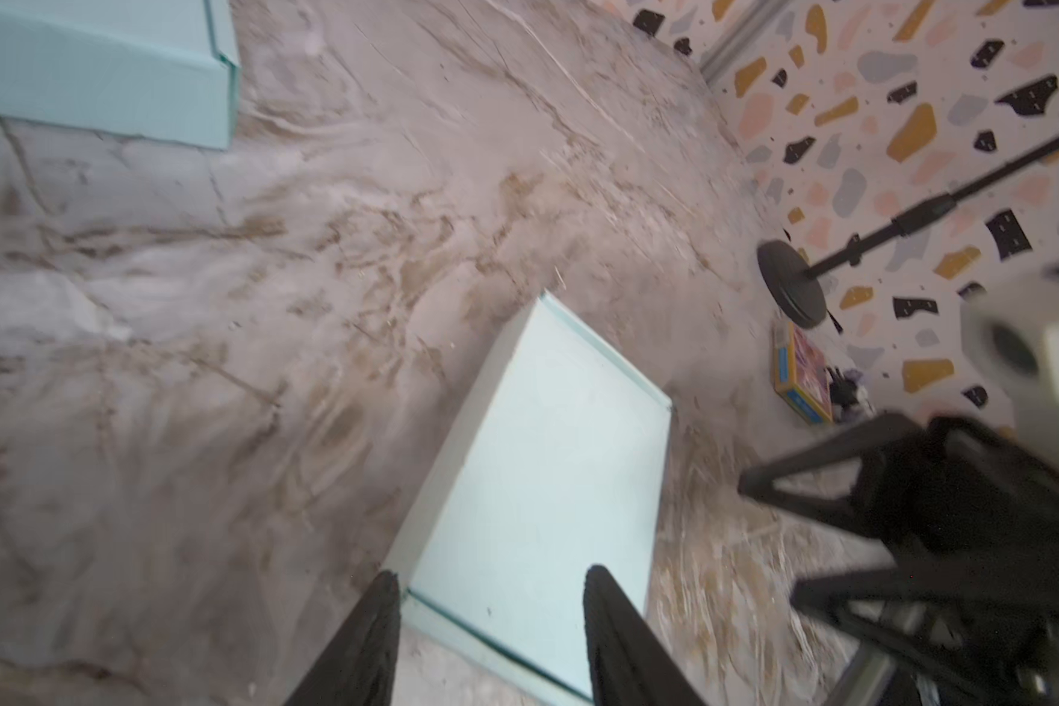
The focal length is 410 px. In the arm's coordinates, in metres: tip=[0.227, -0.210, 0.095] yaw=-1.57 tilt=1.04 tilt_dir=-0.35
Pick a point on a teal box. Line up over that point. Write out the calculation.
Teal box: at (118, 60)
Where the gripper would land: (408, 597)
Gap right in the picture ≈ -0.129 m
Gap up in the picture ≈ 0.171 m
Picture right, in the arm's axes = (cos(yaw), sin(yaw)) = (cos(-1.57), sin(-1.57)) = (0.001, -1.000)
Picture up, in the arm's axes = (-sin(yaw), cos(yaw)) = (1.000, 0.001)
Move = gap right × picture right + gap up × picture up = -0.129 × (0.001, -1.000) + 0.171 × (1.000, 0.001) = (0.171, 0.129) m
New position = tip + move = (0.227, -0.210) + (0.171, 0.129) = (0.398, -0.081) m
Length of the move = √(0.171² + 0.129²) = 0.214 m
Already lined up (within 0.02 m)? 0.214 ≥ 0.02, so no
